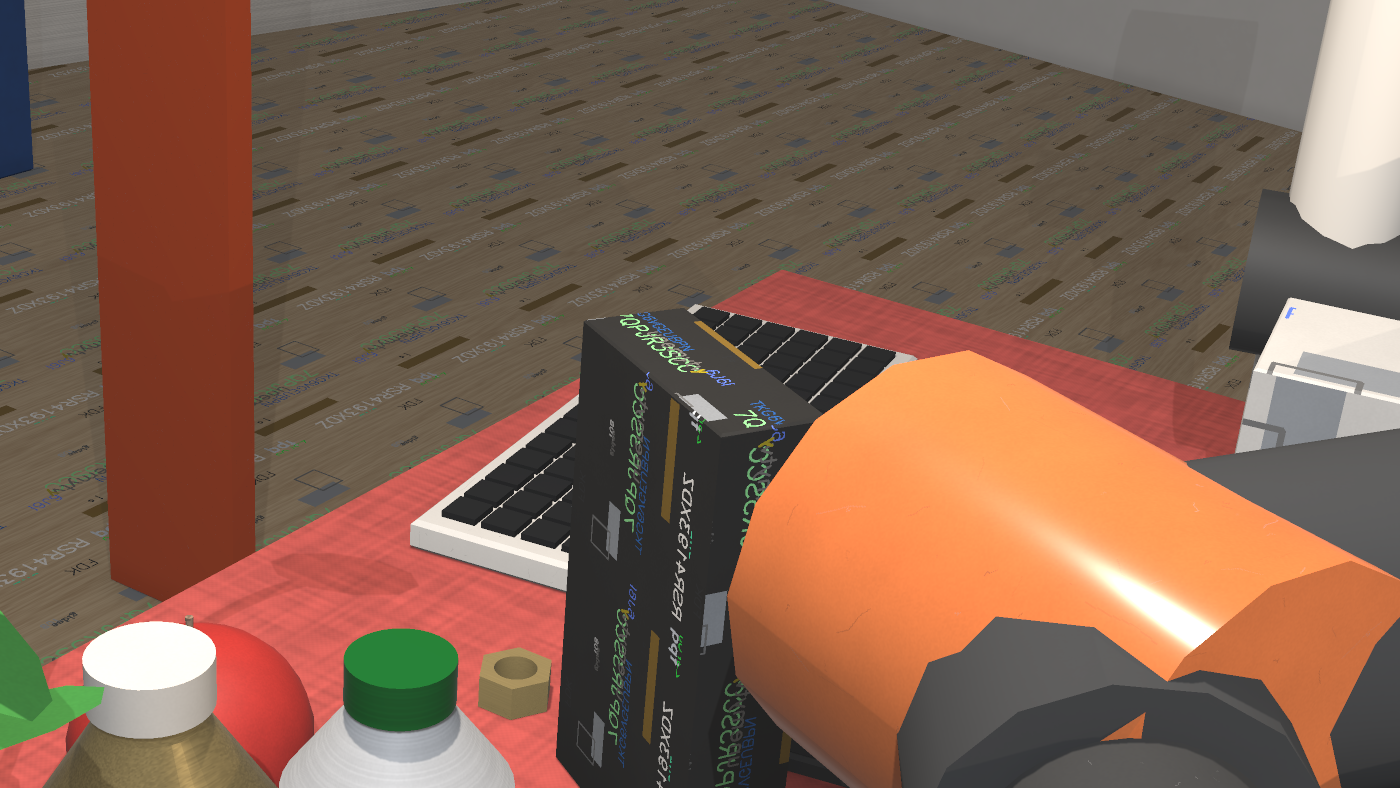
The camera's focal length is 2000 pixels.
Report the depth value at the box at [666, 556]. Answer in cm. Leave out the unit.
Answer: 62.0
Of the two, point [1196, 782] and the nut at [514, 683], which is closest to the camera?
Answer: point [1196, 782]
the camera and point [356, 147] less than 800 cm apart? Write 1 for yes and 0 for no.
Answer: 1
Order point [1371, 373] and point [737, 607] by distance to the camera: which is closest?
Answer: point [737, 607]
how far is it the nut at [514, 683] to point [356, 147]
Answer in cm. Leave out the unit.
Answer: 301.4
Please tell me the depth of point [433, 771] as seen from the camera. Answer in cm. Leave out the unit.
Answer: 52.3
